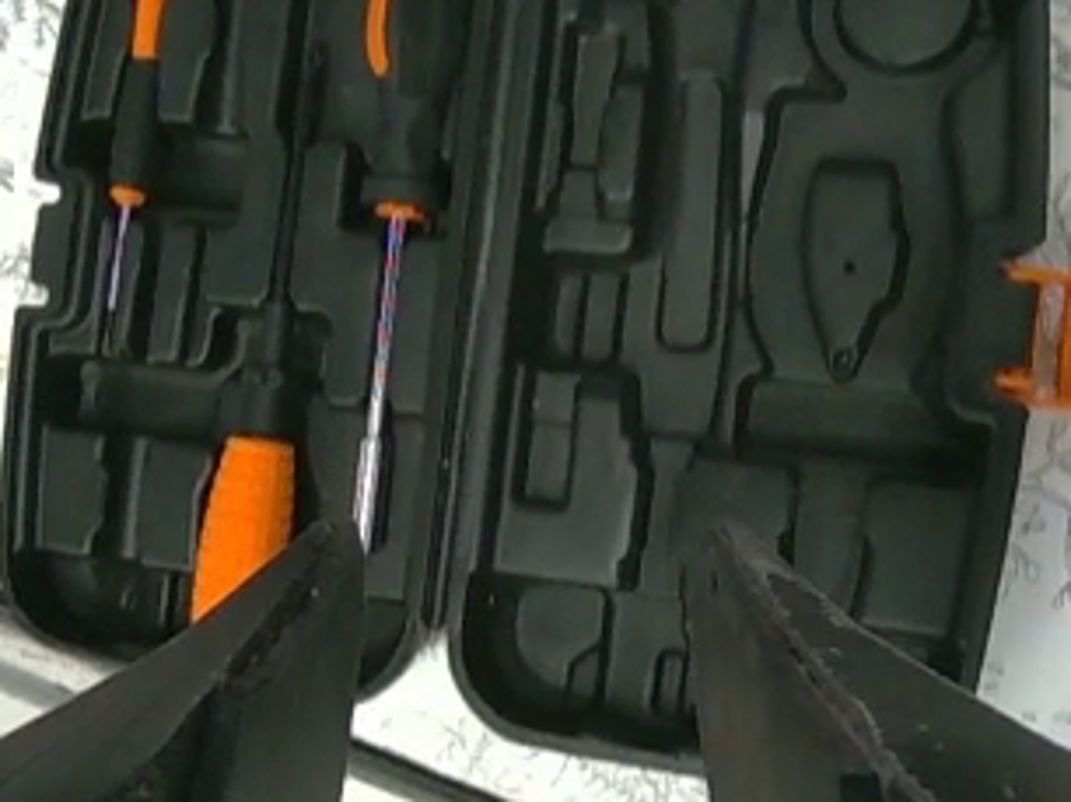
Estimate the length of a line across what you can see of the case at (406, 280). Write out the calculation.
Real span ≈ 29.5 cm
Endpoints: (36, 254), (1031, 325)
Span in pixels = √((1031 − 36)² + (325 − 254)²) = 998 px
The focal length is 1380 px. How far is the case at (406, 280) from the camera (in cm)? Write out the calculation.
Distance = focal length × real span ÷ span in pixels = 1380 × 29.5 ÷ 998 = 40.8 cm
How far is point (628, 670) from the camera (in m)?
0.391
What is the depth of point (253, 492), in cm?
40.6
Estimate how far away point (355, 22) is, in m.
0.425
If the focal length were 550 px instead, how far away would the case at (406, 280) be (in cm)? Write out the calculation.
Distance = focal length × real span ÷ span in pixels = 550 × 29.5 ÷ 998 = 16.3 cm
